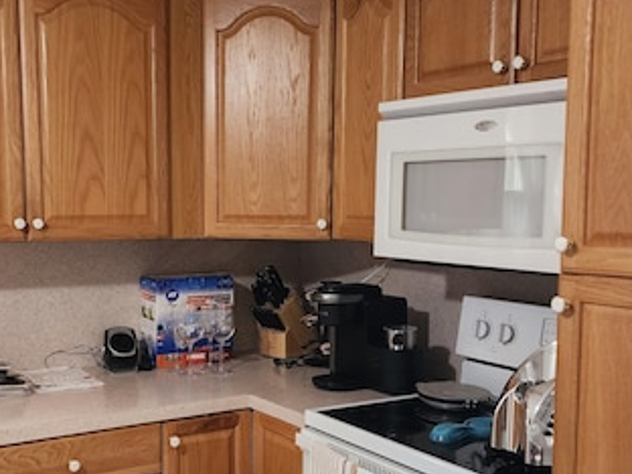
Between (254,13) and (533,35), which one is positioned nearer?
(533,35)

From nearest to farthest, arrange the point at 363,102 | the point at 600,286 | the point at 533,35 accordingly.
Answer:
the point at 600,286, the point at 533,35, the point at 363,102

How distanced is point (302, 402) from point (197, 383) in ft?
1.29

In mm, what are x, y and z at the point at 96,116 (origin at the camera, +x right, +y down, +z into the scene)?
(-638, -348, 2421)

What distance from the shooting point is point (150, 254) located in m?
2.87

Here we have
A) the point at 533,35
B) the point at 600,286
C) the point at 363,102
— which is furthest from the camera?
the point at 363,102

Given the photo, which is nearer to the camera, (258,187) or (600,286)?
(600,286)

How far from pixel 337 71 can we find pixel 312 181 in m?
0.33

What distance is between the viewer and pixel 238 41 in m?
2.61

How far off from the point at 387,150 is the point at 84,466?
112 centimetres

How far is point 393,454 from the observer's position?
1.82 m

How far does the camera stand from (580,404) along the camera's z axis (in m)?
1.52

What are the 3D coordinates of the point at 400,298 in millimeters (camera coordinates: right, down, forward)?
(243, 184, 2504)

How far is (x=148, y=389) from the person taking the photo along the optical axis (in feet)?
7.91

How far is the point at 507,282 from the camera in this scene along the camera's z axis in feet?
7.81

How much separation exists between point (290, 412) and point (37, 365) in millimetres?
946

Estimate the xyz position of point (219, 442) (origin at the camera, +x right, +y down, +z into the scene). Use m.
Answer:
(-0.27, 0.58, 2.34)

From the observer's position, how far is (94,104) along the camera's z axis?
2415 mm

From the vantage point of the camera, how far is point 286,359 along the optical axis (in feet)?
9.09

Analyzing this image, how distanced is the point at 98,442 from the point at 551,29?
4.84ft

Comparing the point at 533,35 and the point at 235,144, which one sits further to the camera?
the point at 235,144

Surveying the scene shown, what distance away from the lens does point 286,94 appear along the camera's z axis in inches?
101

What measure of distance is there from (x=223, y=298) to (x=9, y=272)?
698 mm
